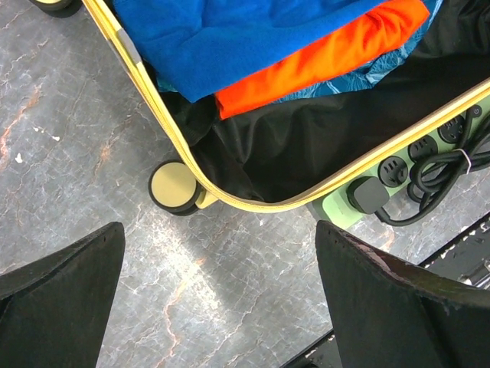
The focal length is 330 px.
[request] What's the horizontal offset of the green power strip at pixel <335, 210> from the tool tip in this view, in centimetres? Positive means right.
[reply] 13.2
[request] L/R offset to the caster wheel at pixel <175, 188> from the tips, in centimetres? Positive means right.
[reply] -4.5
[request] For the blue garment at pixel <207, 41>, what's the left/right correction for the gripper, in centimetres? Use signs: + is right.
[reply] -1.1
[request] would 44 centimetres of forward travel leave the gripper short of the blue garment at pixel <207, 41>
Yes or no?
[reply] No.
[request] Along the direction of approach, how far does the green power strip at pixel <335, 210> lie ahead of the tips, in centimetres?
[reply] 13.6
